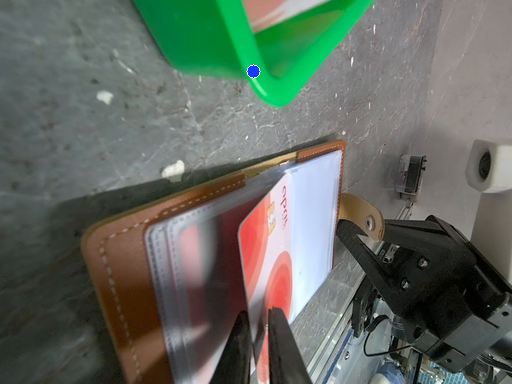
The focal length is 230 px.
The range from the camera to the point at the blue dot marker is 0.043 m.
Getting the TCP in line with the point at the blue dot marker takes 0.001 m left and 0.088 m up.
